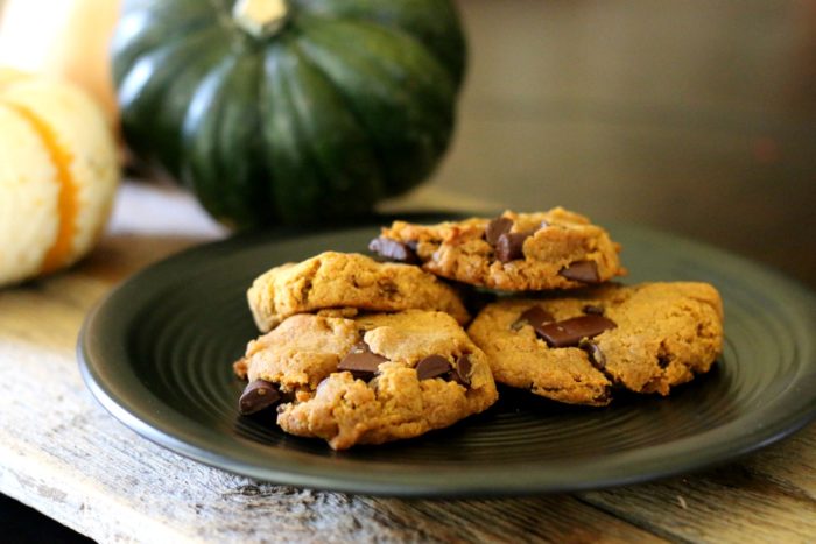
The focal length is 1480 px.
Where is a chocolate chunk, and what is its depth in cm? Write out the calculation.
Pixel: (574, 330)
Edge pixels: (540, 336), (614, 323)
Apparent size = √((614 − 540)² + (336 − 323)²) = 75 px
Actual size ≈ 2.1 cm
Distance = focal length × actual size ÷ apparent size = 1480 × 2.1 ÷ 75 = 41.4 cm
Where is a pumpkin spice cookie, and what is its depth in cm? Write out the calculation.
Pixel: (366, 375)
Edge pixels: (240, 375), (490, 375)
Apparent size = 490 − 240 = 250 px
Actual size ≈ 6.6 cm
Distance = focal length × actual size ÷ apparent size = 1480 × 6.6 ÷ 250 = 39.1 cm
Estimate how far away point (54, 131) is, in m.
0.533
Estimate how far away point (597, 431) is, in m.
0.394
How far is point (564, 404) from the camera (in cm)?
40.9
